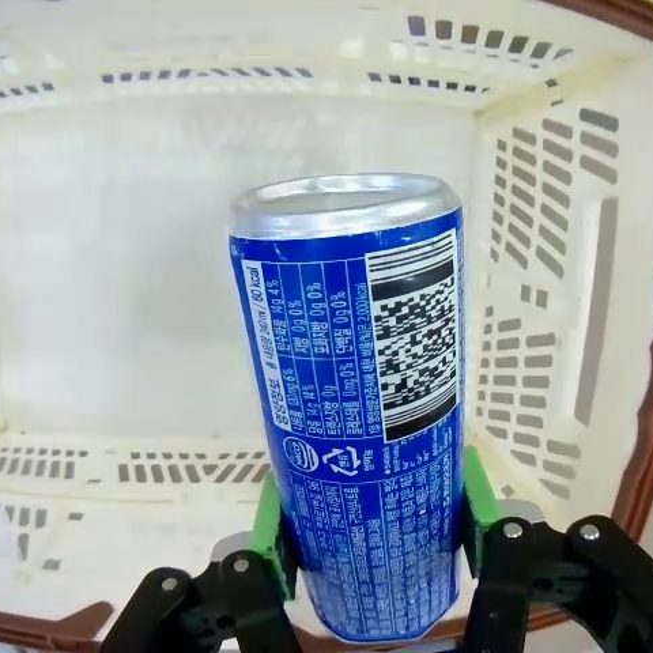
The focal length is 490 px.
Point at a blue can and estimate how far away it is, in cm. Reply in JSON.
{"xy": [350, 407], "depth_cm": 9.6}
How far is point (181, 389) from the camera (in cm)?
33.1
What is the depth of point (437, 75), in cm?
23.7
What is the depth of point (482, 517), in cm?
11.2
